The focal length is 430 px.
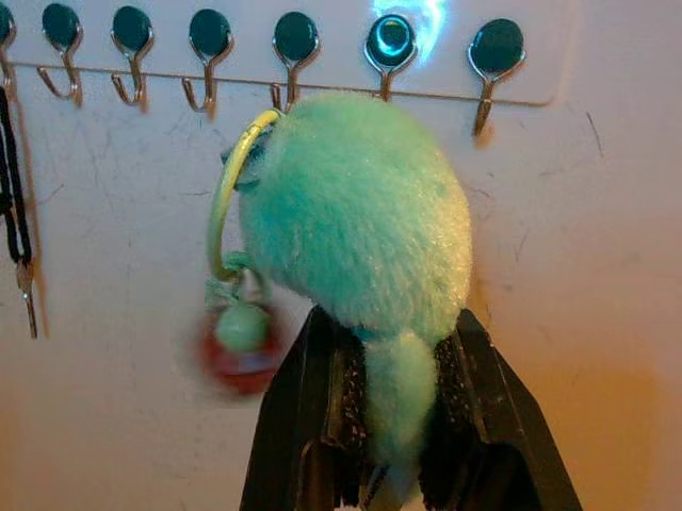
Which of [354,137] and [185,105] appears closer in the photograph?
[354,137]

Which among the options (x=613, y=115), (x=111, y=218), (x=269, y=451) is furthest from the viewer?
(x=111, y=218)

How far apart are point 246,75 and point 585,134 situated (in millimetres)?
127

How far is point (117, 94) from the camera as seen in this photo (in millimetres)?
190

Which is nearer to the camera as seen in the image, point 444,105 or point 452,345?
point 452,345

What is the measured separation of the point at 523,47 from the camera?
14.6 cm

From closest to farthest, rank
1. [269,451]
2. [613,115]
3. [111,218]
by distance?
[269,451] → [613,115] → [111,218]

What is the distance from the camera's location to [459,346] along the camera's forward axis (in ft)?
0.254

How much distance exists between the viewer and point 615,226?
148 mm

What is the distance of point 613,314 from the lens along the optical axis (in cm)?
15.4

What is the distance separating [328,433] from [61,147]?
205 millimetres

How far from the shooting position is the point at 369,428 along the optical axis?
0.074m

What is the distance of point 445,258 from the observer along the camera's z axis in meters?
0.076

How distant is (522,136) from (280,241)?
0.363ft

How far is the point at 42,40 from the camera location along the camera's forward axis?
0.633 ft

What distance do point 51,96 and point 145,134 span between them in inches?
2.08

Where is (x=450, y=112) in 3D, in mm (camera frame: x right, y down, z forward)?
(39, -50, 156)

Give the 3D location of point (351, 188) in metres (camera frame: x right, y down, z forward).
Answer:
(0.002, -0.011, 0.075)

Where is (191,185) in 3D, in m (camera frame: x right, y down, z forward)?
(-0.066, -0.028, 0.189)

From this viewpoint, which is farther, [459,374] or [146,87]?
[146,87]

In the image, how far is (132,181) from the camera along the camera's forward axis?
19.7 cm

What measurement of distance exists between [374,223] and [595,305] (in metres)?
0.120
